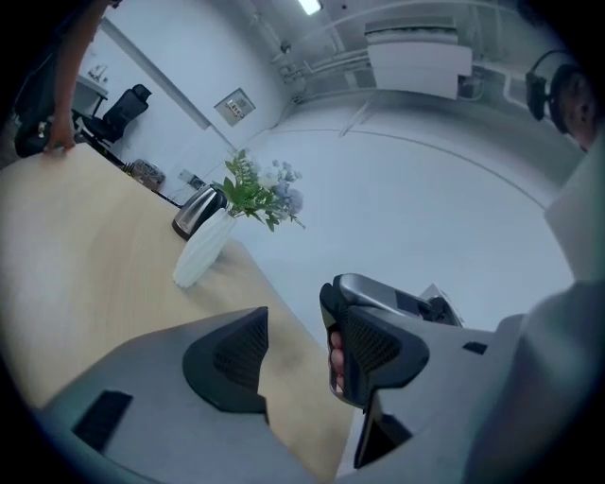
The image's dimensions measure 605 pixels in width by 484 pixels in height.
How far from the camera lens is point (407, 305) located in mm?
93

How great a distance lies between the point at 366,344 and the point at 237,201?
0.28 meters

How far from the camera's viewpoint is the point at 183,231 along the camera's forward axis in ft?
1.25

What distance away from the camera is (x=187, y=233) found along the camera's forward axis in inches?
15.19

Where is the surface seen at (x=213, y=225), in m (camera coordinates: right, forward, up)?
(-0.184, 0.260, 0.031)

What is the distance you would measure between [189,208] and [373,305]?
540 mm

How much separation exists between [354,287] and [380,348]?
50 mm

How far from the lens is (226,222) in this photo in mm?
272

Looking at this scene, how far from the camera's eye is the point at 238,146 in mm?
2097

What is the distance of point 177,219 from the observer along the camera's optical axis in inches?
14.76

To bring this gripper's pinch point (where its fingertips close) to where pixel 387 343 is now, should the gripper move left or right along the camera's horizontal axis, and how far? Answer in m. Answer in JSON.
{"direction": "right", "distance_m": 0.030}

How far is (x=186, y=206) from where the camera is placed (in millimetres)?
389

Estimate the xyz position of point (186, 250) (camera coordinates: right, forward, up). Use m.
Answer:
(-0.243, 0.247, -0.019)

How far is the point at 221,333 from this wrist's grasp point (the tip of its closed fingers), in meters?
0.07

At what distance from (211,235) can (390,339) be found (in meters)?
0.32

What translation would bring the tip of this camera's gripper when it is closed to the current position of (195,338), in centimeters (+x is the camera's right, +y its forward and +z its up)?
(-4.9, -7.0, 1.6)

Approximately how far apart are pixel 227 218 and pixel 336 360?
0.29 metres

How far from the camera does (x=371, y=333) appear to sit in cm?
6.2

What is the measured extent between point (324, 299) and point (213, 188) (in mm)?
502

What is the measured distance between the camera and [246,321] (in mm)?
64

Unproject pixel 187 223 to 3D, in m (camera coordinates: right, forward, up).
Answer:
(-0.374, 0.384, 0.055)
